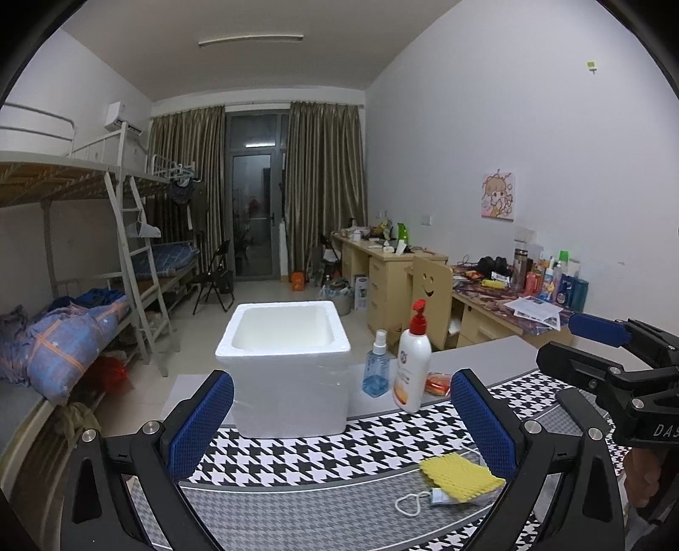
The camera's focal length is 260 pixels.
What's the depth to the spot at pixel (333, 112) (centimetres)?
317.2 cm

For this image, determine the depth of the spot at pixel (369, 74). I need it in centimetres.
266.6 cm

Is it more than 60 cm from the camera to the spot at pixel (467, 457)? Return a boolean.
false

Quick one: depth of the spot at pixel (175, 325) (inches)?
89.5 in

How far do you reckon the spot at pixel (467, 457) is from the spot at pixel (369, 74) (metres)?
4.087 m

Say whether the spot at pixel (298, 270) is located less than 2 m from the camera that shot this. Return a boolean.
false

